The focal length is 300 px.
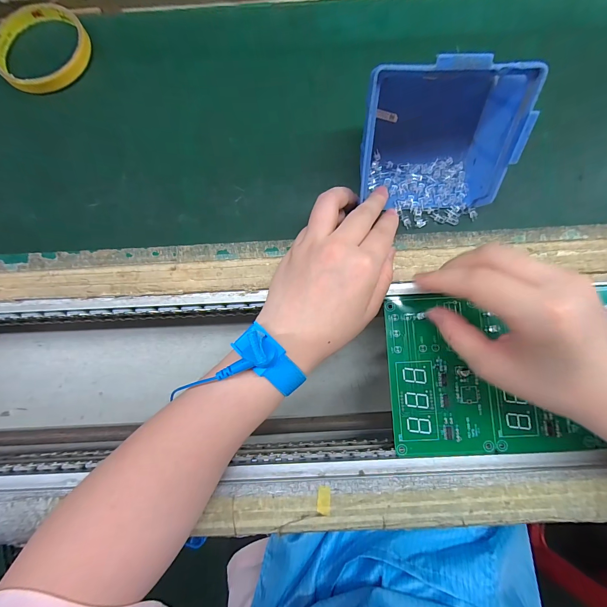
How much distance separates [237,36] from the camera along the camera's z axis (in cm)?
28.1

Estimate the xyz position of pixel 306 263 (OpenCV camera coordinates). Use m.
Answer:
(0.002, -0.027, 0.208)

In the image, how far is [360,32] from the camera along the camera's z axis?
28.7cm

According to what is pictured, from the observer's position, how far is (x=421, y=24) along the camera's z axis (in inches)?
11.21

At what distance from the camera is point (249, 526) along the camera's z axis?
0.22 meters

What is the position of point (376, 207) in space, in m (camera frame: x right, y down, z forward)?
(0.055, -0.072, 0.233)

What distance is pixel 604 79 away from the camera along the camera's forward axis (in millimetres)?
277

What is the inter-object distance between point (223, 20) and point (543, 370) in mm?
377

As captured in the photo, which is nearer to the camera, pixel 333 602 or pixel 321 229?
pixel 321 229

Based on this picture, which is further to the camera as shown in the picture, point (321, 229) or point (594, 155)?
point (594, 155)

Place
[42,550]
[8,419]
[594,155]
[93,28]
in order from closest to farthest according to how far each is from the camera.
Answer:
1. [42,550]
2. [594,155]
3. [93,28]
4. [8,419]

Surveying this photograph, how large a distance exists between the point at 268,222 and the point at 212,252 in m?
0.05

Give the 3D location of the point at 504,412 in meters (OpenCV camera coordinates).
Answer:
(0.158, 0.086, 0.237)

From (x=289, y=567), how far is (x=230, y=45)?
20.42 inches

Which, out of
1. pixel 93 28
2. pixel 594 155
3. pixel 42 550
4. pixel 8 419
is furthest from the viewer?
pixel 8 419

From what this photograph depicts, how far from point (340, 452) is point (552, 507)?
155mm

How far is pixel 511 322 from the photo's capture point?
0.16m

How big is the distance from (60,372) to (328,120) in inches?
15.86

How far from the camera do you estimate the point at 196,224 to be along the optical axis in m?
0.26

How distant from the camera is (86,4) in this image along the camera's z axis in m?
0.28

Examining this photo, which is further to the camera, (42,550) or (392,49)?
(392,49)

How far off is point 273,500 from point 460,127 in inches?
12.59

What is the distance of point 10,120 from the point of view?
10.56 inches
